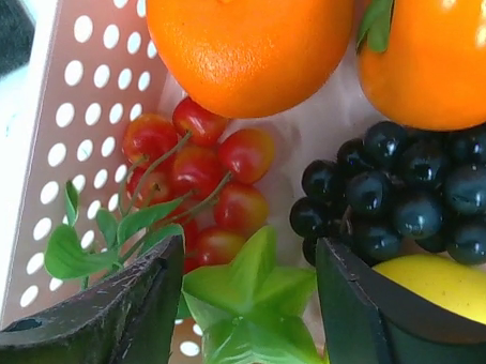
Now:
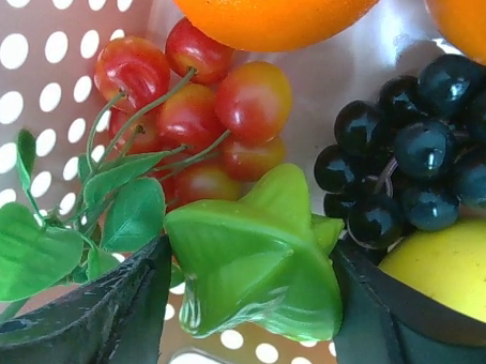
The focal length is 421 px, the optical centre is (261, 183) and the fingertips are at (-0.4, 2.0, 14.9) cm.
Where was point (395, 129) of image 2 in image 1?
[347, 179]
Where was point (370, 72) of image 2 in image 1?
[329, 138]
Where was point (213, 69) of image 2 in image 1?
[210, 133]
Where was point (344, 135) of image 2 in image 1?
[308, 186]
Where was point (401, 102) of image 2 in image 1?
[354, 159]
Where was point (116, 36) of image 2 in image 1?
[136, 110]
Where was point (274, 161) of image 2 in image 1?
[260, 208]
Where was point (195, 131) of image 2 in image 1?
[200, 179]
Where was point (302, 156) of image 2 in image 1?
[280, 209]
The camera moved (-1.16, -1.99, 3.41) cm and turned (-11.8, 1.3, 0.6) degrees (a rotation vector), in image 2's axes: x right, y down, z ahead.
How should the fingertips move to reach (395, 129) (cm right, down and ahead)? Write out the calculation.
Same point in image 1: (347, 179)
Lens distortion: small
With the camera's turn undone = (347, 179) rotated by (11.8, -1.3, -0.6) degrees = (338, 90)
Disparity in x = 338 - 395 = -57 px
Pixels from centre = 338 - 261 = 77 px
Depth = (focal length * move right - pixels from centre * move ahead) / disparity = (421 * (-1.16) - 77 * 3.41) / (-57) = (-488.36 - 262.57) / (-57) = -750.93 / (-57) = 13.2 cm
Right of the camera = (x - centre x) * depth / focal length = (395 - 261) * 13.2 / 421 = 4.2 cm
Down from the camera = (y - centre y) * depth / focal length = (129 - 183) * 13.2 / 421 = -1.7 cm
Offset = (right, down, depth) - fingertips = (4.2, -1.7, 13.2) - (-0.4, 2.0, 14.9) = (4.6, -3.7, -1.7) cm
Between the fingers? no
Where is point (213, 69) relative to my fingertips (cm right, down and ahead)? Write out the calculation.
Same point in image 1: (210, 133)
Lens distortion: small
With the camera's turn undone = (210, 133) rotated by (11.8, -1.3, -0.6) degrees = (197, 42)
Disparity in y = 42 - 69 = -27 px
Pixels from centre = 42 - 183 = -141 px
Depth = (focal length * move down - pixels from centre * move ahead) / disparity = (421 * (-1.99) - (-141) * 3.41) / (-27) = (-837.79 - (-480.81)) / (-27) = -356.98 / (-27) = 13.2 cm
Right of the camera = (x - centre x) * depth / focal length = (213 - 261) * 13.2 / 421 = -1.5 cm
Down from the camera = (y - centre y) * depth / focal length = (69 - 183) * 13.2 / 421 = -3.6 cm
Offset = (right, down, depth) - fingertips = (-1.5, -3.6, 13.2) - (-0.4, 2.0, 14.9) = (-1.1, -5.6, -1.7) cm
Between the fingers? no
